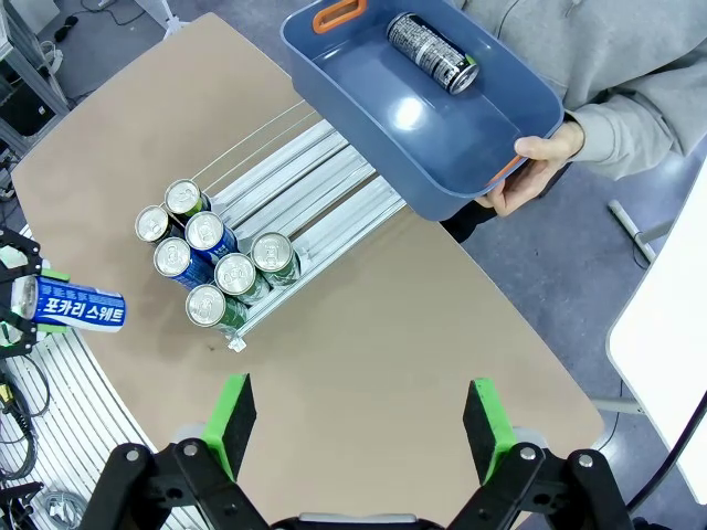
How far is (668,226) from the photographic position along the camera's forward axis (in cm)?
138.9

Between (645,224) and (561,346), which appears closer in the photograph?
(561,346)

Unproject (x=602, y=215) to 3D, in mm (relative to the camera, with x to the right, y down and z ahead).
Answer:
(1193, -284, 1646)

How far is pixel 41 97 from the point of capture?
1.24 metres

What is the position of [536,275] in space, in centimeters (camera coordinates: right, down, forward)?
(77.4, 0.2, 157.7)

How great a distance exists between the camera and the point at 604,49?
354 mm

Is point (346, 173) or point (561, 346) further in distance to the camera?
point (561, 346)

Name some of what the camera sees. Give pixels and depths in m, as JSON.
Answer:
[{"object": "dark can", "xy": [433, 52], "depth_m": 0.415}, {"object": "bin", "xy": [442, 138], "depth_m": 0.442}]

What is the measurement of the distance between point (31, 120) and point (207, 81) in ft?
4.79

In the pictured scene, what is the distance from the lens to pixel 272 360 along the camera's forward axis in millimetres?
590

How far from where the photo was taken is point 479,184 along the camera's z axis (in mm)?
431

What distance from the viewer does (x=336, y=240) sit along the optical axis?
626mm

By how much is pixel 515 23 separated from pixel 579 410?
2.025ft

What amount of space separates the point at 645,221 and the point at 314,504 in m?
2.01

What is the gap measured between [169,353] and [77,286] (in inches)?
9.09

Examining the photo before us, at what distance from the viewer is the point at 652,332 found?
63.3 centimetres

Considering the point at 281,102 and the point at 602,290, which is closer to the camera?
the point at 281,102

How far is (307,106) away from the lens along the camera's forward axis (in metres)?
0.68
